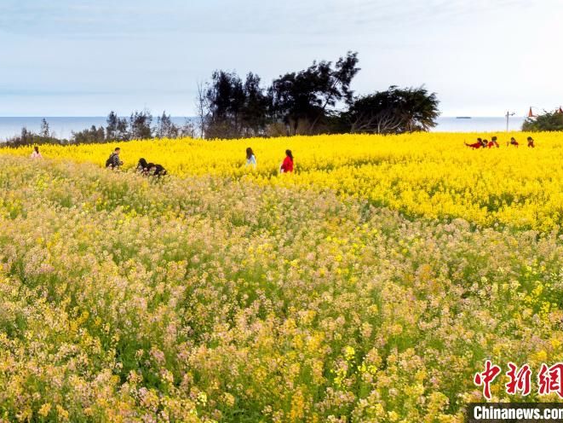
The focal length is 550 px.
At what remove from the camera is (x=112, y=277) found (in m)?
6.15

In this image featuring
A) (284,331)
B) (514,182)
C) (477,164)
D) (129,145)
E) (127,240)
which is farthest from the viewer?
(129,145)

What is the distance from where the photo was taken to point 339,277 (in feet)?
23.0

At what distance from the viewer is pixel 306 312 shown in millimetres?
5214

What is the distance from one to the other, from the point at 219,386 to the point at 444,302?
3.28 meters

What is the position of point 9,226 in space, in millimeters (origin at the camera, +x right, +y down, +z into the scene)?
(-3997, 219, 8170)

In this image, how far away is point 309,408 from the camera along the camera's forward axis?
12.9ft

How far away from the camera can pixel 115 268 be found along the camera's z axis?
6.60 meters

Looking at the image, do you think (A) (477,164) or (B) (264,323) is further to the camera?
(A) (477,164)

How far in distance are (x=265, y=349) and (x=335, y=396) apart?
33.4 inches

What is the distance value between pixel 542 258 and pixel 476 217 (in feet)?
12.0

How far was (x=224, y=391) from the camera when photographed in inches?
169

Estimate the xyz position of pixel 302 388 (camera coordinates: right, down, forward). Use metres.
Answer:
(0.15, 1.27, 4.00)

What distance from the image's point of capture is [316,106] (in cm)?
5311

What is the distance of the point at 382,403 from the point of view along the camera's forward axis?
348 centimetres

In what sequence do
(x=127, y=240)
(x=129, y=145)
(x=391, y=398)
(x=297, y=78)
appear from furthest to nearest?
(x=297, y=78), (x=129, y=145), (x=127, y=240), (x=391, y=398)

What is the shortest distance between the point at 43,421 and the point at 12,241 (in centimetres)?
451

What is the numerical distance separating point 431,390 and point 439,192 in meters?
11.4

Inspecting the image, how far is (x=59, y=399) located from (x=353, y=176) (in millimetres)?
15160

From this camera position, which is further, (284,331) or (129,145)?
(129,145)

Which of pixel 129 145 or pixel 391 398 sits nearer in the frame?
pixel 391 398

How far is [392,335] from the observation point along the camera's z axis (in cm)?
528

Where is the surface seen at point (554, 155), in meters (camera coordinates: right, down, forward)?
(10.83, -2.22, 21.96)
